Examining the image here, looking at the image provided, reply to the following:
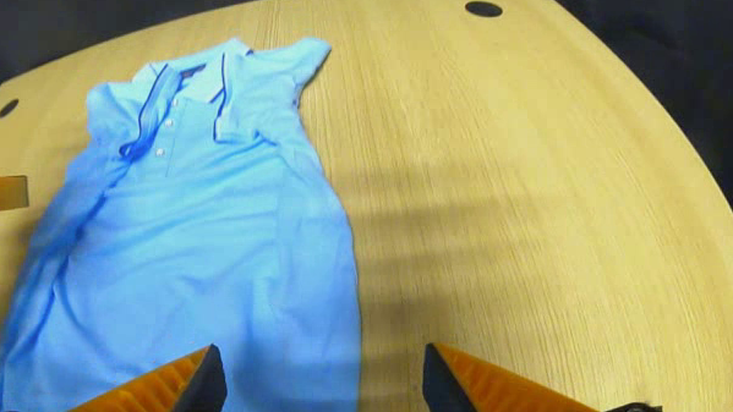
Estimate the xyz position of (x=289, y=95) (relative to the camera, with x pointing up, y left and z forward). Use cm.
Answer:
(11.9, 7.2, 35.6)

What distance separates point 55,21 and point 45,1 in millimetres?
54

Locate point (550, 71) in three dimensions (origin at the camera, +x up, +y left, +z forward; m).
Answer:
(0.164, -0.209, 0.379)

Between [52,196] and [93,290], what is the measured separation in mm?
171

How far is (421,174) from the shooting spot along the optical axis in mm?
311

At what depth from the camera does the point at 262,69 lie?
0.41 metres

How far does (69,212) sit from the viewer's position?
0.951 feet

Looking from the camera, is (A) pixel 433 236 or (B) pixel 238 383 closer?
(B) pixel 238 383

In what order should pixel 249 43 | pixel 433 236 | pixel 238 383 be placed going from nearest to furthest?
pixel 238 383 → pixel 433 236 → pixel 249 43

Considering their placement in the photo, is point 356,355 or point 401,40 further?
point 401,40

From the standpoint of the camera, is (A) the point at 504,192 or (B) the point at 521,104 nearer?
(A) the point at 504,192

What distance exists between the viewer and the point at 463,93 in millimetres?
366

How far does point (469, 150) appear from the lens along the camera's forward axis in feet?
1.05

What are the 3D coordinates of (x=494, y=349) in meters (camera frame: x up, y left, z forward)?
(-0.103, -0.084, 0.226)

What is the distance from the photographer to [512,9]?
0.47 metres

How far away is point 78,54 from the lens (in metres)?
0.54

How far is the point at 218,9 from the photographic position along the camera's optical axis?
55.0 centimetres

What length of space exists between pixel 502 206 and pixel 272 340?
19.6 cm

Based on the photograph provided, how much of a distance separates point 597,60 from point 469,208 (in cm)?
30.4

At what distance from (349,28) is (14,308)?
52.5cm

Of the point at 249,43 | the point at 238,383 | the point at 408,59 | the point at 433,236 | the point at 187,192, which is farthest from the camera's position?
the point at 249,43

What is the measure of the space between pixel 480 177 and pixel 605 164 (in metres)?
0.12

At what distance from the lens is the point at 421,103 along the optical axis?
0.36m
